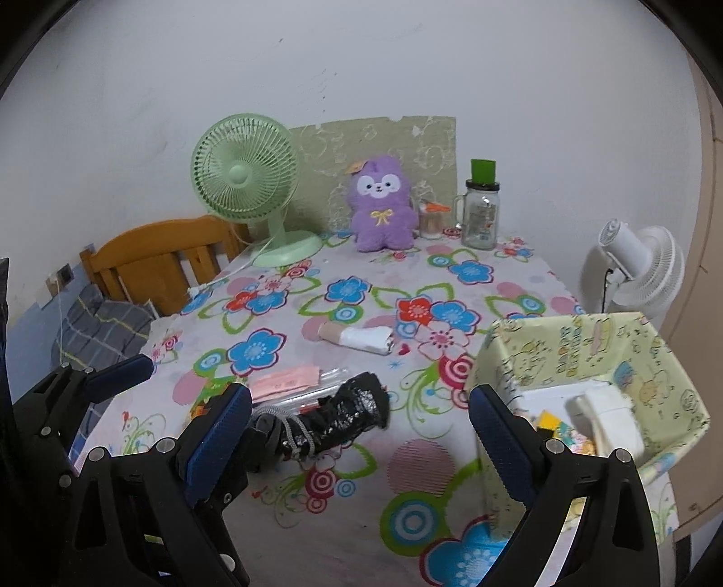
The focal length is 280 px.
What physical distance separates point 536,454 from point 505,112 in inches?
28.17

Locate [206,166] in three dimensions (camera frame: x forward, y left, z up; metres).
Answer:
(0.411, 0.283, 0.265)

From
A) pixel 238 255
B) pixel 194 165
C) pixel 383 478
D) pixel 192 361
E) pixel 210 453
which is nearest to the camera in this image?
pixel 210 453

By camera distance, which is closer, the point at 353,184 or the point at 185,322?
the point at 185,322

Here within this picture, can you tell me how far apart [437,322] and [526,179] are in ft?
1.668

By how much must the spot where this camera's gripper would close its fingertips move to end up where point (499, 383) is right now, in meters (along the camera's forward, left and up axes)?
(0.039, -0.094, -0.014)

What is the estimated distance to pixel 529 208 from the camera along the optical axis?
596mm

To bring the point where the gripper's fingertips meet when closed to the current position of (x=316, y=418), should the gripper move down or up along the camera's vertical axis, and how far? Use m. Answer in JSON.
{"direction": "down", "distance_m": 0.059}

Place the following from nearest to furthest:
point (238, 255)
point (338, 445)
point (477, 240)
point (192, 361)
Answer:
point (338, 445) < point (192, 361) < point (477, 240) < point (238, 255)

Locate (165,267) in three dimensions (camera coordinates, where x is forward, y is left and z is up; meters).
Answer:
(0.783, 0.667, 0.147)

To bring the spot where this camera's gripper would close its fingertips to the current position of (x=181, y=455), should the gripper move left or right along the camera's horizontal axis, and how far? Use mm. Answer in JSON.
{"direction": "left", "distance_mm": 53}

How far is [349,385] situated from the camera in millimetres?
243

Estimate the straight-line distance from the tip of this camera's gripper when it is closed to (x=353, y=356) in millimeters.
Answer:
203

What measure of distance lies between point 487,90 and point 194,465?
0.759 metres

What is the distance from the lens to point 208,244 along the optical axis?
0.717 metres

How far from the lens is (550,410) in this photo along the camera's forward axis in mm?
217

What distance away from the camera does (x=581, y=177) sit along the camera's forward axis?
50.8 cm

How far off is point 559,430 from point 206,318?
1.688ft

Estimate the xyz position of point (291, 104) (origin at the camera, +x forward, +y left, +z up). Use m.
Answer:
(0.522, 0.163, 0.492)

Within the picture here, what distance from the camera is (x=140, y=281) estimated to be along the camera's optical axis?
824 mm

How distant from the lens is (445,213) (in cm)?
62.5

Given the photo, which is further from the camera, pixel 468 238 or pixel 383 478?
pixel 468 238

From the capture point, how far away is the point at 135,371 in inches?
5.29

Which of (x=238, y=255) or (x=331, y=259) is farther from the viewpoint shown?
(x=238, y=255)

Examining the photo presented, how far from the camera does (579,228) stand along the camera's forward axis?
590mm

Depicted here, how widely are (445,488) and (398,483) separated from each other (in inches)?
1.57

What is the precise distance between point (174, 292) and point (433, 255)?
87.1 cm
